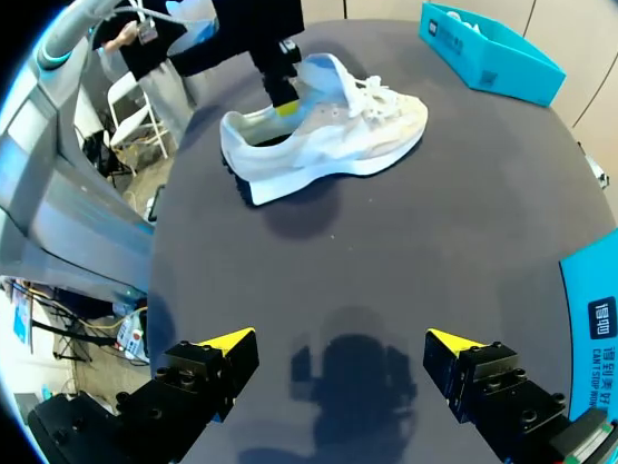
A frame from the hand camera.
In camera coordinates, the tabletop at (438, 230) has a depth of 26 centimetres.
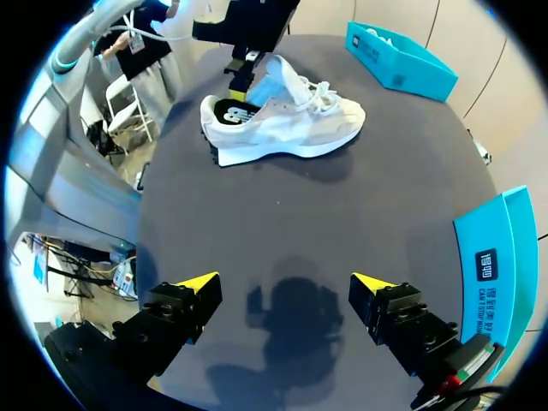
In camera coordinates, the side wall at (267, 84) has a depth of 24 centimetres.
